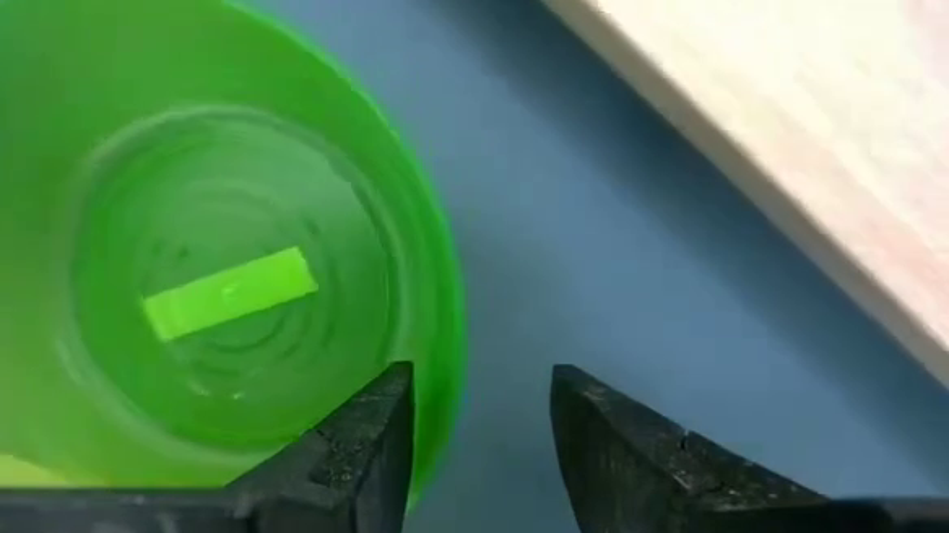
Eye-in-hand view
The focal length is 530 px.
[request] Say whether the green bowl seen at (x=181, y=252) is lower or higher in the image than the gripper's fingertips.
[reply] higher
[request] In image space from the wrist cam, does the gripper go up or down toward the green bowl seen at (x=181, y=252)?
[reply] up
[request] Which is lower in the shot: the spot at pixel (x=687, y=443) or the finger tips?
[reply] the spot at pixel (x=687, y=443)
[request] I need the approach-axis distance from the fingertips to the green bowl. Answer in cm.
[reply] 2.8
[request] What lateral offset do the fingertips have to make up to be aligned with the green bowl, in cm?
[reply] left by 7.2
